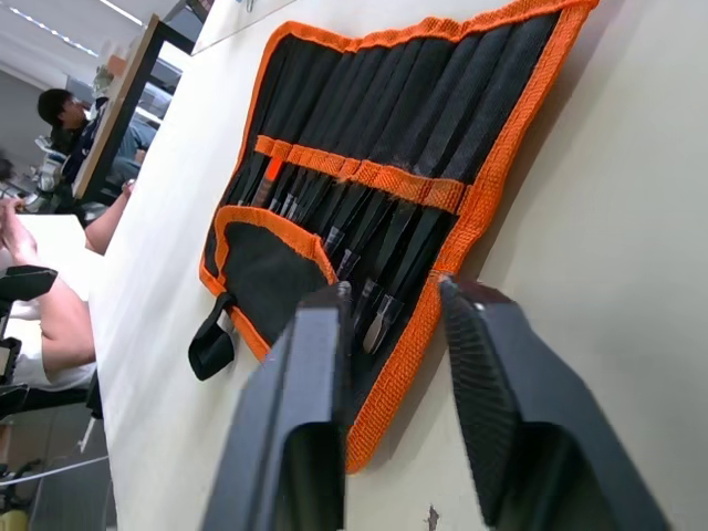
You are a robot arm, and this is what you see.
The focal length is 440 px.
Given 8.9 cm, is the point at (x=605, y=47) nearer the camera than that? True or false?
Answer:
False.
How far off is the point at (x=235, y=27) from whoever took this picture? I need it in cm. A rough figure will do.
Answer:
52 cm.
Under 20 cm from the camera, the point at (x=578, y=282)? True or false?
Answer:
True.
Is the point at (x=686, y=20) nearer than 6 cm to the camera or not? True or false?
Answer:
False.
